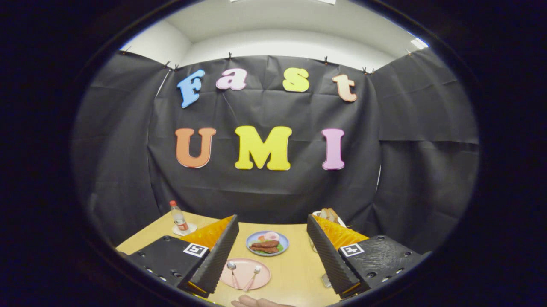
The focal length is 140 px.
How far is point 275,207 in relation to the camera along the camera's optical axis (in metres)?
0.886

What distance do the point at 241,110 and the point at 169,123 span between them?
0.600 m

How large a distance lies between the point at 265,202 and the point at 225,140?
53.9 cm

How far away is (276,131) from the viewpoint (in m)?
0.871

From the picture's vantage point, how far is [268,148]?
2.869ft

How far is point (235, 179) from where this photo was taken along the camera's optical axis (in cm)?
86.6

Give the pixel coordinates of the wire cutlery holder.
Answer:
(326, 280)

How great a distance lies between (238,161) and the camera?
0.865 m

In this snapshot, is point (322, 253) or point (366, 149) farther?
point (366, 149)

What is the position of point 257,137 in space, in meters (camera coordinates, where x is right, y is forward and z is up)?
(-0.129, 0.865, 0.148)

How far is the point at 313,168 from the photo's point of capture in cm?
89.2

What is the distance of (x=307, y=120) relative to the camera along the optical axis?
0.878 metres

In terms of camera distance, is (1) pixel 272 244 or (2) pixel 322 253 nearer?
(2) pixel 322 253

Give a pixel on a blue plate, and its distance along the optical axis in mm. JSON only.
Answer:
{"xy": [282, 248], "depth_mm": 500}

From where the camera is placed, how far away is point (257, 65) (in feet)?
2.674

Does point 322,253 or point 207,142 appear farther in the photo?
point 207,142

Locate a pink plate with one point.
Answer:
(245, 279)

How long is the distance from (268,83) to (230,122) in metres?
0.412

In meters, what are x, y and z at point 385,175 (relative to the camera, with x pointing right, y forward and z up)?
(0.827, 0.797, -0.159)

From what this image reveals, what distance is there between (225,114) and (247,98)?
0.641 feet

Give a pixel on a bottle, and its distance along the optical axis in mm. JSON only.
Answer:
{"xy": [178, 217], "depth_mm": 472}
